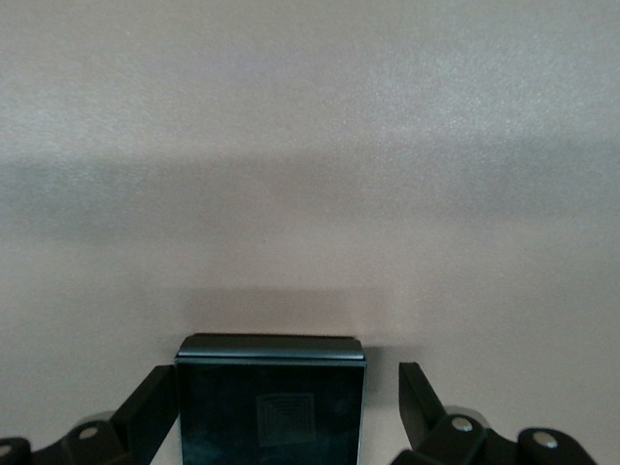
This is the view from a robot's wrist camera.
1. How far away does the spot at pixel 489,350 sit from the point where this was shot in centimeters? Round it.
16
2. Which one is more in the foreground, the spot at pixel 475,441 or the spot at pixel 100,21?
spot at pixel 475,441
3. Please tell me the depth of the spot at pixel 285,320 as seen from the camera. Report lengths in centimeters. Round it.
15
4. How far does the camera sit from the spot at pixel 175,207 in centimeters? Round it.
14
